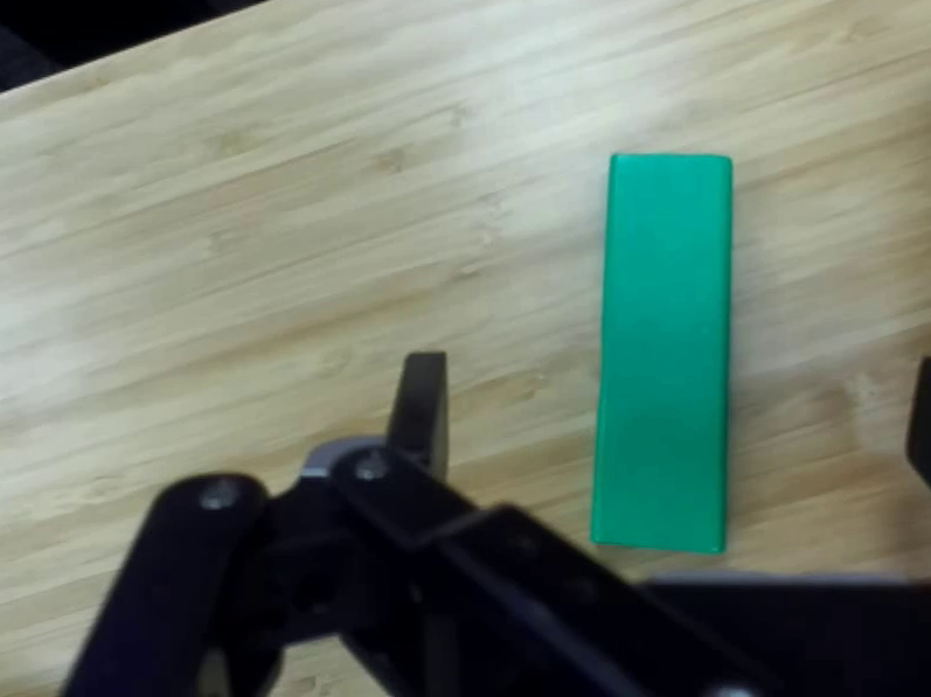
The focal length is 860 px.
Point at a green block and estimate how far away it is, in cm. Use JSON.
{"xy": [668, 245], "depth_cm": 19.8}
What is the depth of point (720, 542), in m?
0.185
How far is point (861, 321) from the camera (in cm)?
20.6
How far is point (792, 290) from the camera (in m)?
0.210
